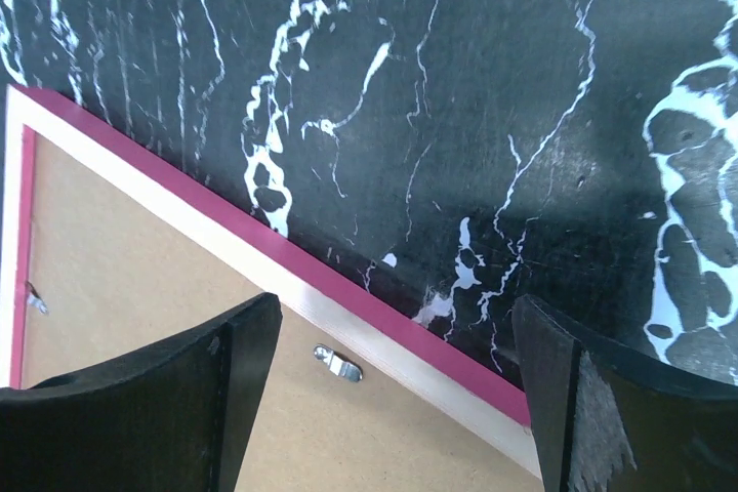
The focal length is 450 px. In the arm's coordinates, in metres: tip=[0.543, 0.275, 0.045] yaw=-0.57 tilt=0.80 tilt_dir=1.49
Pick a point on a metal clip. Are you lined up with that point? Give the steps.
Metal clip: pixel (341, 368)
Going straight down, the gripper lands at: (423, 285)
Offset right in the picture ≈ -0.033 m
Offset up in the picture ≈ -0.037 m
Picture right, in the arm's axes = (cos(yaw), sin(yaw)) = (cos(-0.57), sin(-0.57)) = (0.842, -0.540)
Picture up, in the arm's axes = (-sin(yaw), cos(yaw)) = (0.540, 0.842)
Move = offset right × picture right + offset up × picture up = -0.033 × (0.842, -0.540) + (-0.037) × (0.540, 0.842) = (-0.048, -0.013) m
New position = tip + move = (0.543, 0.275) + (-0.048, -0.013) = (0.495, 0.262) m
Length of the move = √((-0.048)² + (-0.013)²) = 0.050 m
Lined up (within 0.02 m)? 0.050 ≥ 0.02, so no
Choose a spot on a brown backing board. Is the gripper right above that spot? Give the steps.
Brown backing board: pixel (130, 284)
Going straight down, the gripper lands at: (423, 285)
Offset right in the picture ≈ -0.163 m
Offset up in the picture ≈ -0.015 m
Picture right, in the arm's axes = (cos(yaw), sin(yaw)) = (cos(-0.57), sin(-0.57)) = (0.842, -0.540)
Picture up, in the arm's axes = (-sin(yaw), cos(yaw)) = (0.540, 0.842)
Move = offset right × picture right + offset up × picture up = -0.163 × (0.842, -0.540) + (-0.015) × (0.540, 0.842) = (-0.145, 0.075) m
New position = tip + move = (0.543, 0.275) + (-0.145, 0.075) = (0.398, 0.350) m
Length of the move = √((-0.145)² + 0.075²) = 0.163 m
Lined up (within 0.02 m)? 0.163 ≥ 0.02, so no
